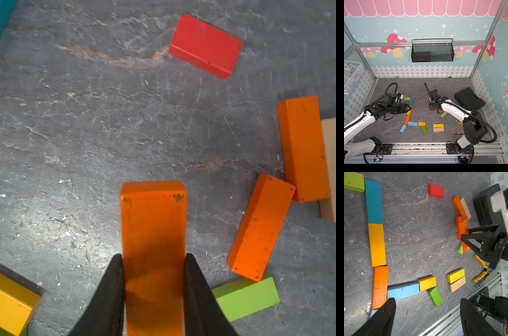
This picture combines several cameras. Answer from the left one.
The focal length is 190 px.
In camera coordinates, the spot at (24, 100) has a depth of 17 centimetres.
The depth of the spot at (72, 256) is 18 centimetres.
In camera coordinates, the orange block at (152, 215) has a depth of 8 centimetres.
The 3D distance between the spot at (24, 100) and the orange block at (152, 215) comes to 18 centimetres.
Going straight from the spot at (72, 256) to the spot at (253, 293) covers 18 centimetres.
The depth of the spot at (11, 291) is 17 centimetres.
